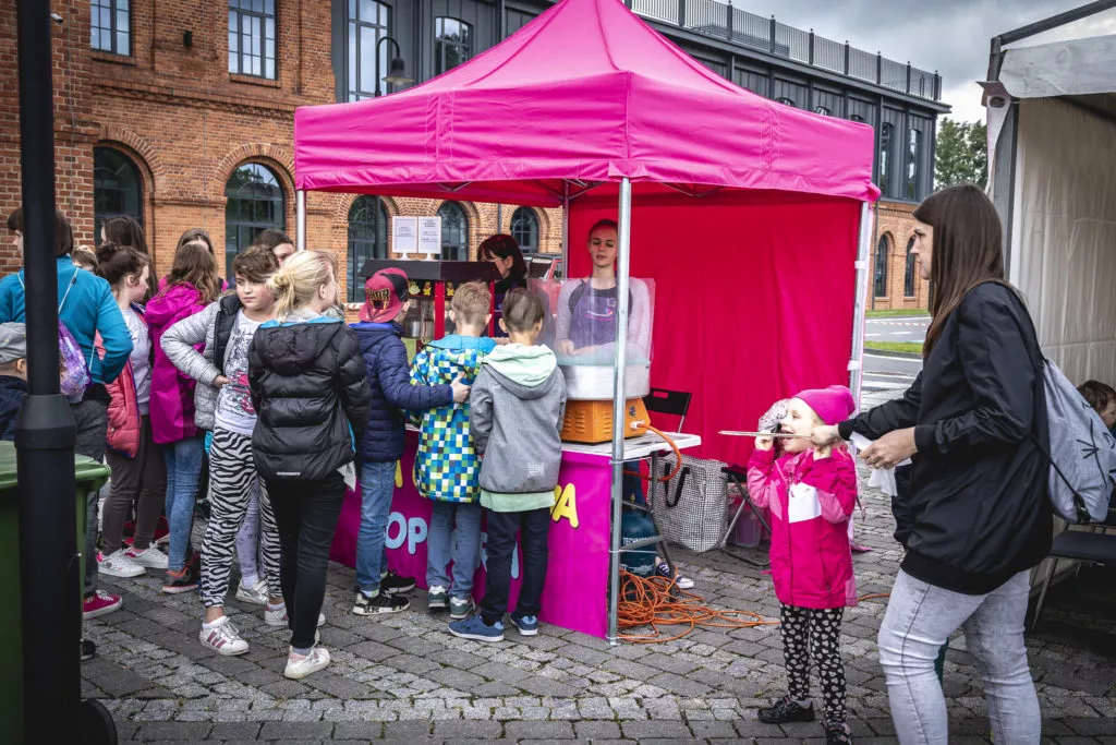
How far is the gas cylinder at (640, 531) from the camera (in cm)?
543.4
